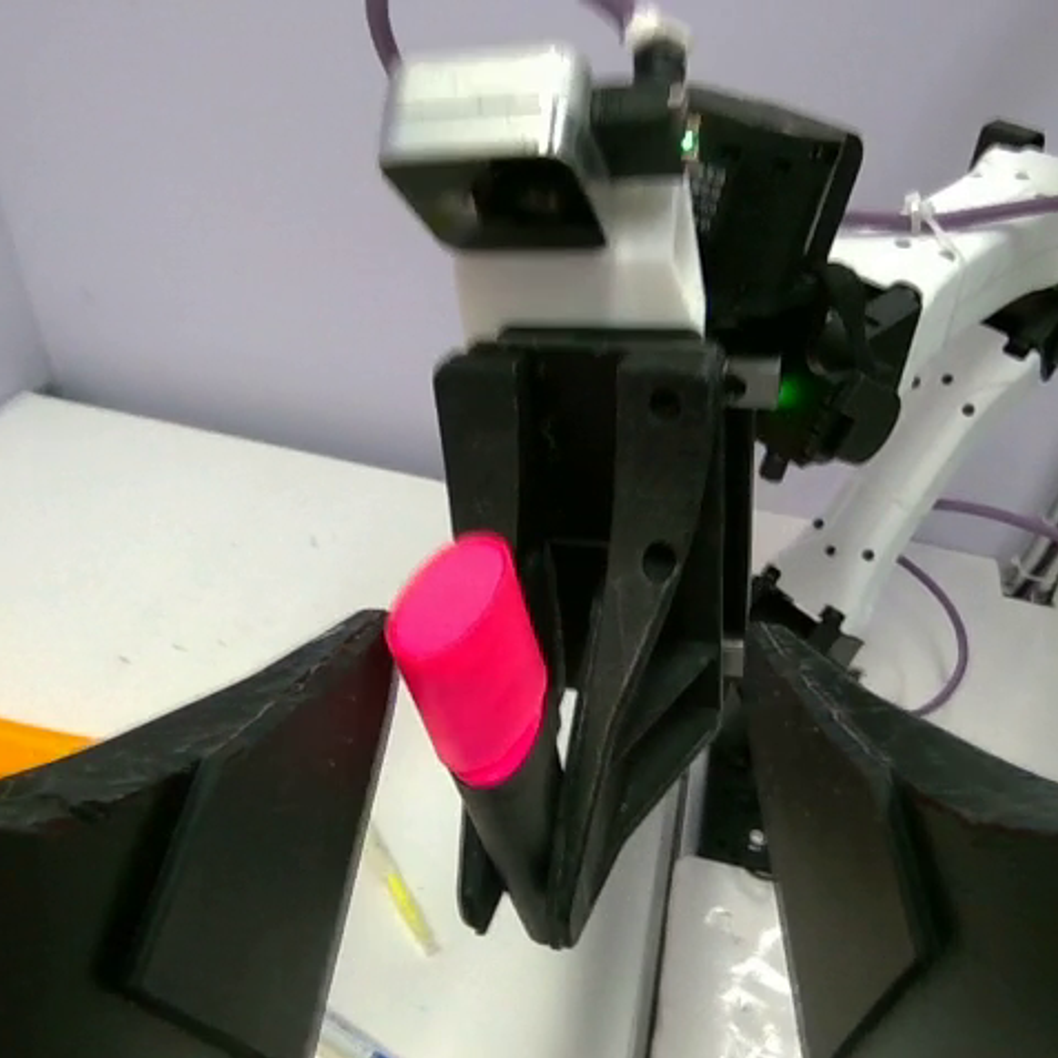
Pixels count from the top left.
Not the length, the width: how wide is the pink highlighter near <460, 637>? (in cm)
2.1 cm, roughly.
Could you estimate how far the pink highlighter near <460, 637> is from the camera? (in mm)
Roughly 126 mm from the viewpoint.
